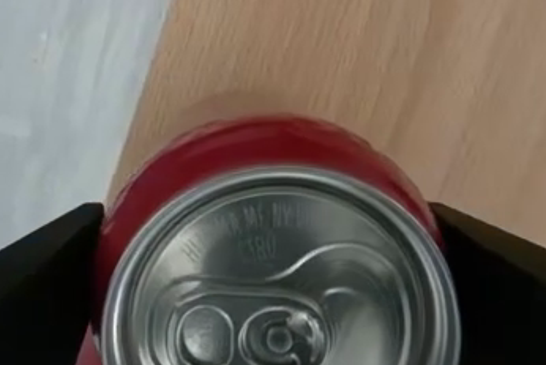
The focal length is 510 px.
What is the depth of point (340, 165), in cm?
8.3
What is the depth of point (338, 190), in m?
0.081
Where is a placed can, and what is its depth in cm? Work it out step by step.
Pixel: (276, 288)
Edge pixels: (97, 266), (444, 263)
Apparent size = sqrt((444 - 97)^2 + (266 - 263)^2) = 347 px
Actual size ≈ 5.7 cm
Distance from the camera = focal length * actual size / apparent size = 510 * 5.7 / 347 = 8.4 cm
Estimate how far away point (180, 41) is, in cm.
18.8
